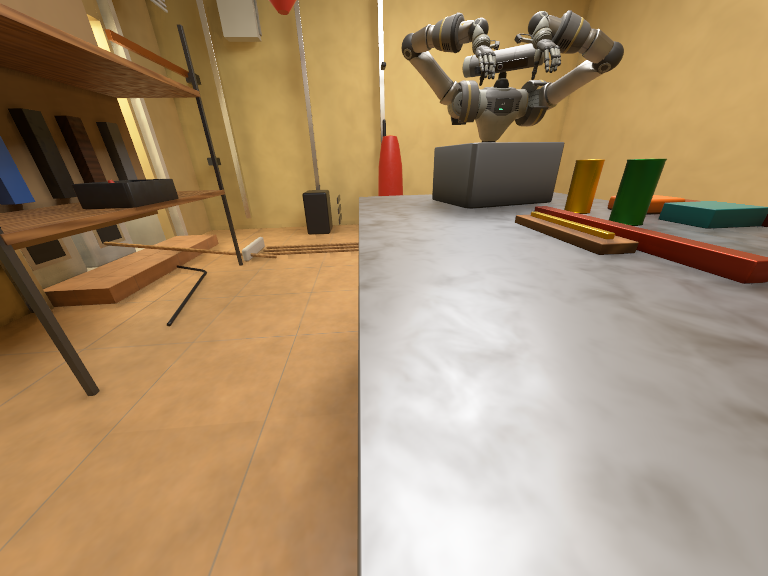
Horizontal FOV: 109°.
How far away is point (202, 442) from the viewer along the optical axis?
40.31 inches

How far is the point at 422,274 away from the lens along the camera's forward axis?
36.4 centimetres

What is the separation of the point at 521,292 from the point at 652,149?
4096 mm

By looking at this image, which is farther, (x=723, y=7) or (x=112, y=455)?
(x=723, y=7)

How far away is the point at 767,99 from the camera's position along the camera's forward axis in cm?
210.9

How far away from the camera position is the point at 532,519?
0.11m

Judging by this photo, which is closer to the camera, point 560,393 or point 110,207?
point 560,393

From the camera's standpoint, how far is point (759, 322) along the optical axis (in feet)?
0.80

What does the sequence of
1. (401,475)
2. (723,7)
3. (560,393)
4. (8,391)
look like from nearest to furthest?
(401,475) < (560,393) < (8,391) < (723,7)

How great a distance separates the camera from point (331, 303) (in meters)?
2.02

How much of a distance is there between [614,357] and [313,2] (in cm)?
492.1

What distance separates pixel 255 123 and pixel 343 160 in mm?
1295

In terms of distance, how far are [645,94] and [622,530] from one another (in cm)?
456.7

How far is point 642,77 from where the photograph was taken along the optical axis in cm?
301.4

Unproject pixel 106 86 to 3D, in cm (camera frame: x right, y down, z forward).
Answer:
(-189.4, -137.5, 186.8)

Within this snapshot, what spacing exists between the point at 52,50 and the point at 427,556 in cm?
231.6

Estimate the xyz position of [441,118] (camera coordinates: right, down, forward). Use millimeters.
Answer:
(848, -2499, 4034)

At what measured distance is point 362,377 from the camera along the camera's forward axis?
0.630 feet

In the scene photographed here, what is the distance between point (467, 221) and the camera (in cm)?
67.0

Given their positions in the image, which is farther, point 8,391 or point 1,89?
point 1,89

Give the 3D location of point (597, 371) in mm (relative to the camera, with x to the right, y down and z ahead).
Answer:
(150, 59, 192)

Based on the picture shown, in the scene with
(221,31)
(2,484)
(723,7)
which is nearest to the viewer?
(2,484)
